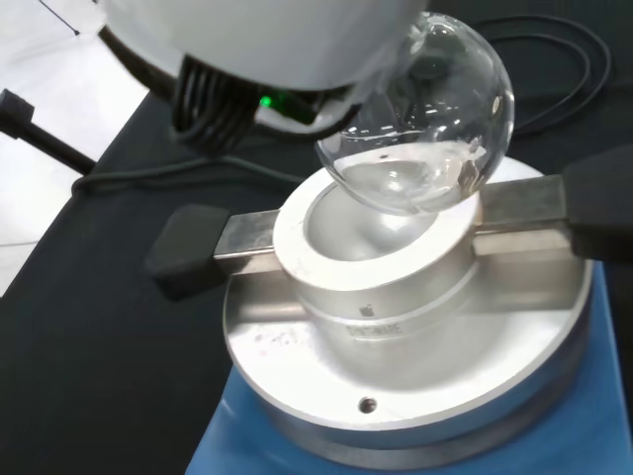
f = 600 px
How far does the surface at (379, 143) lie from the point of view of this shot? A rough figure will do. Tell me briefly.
18 centimeters, roughly.
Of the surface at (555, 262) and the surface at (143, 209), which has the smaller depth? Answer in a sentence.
The surface at (555, 262) is in front.
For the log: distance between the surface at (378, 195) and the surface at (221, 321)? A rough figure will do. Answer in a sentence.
I'd say 23 centimeters.
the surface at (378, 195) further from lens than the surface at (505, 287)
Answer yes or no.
no
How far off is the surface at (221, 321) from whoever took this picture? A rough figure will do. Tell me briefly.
Close to 38 centimeters.
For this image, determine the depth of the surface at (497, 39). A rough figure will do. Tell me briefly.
52 centimeters, roughly.
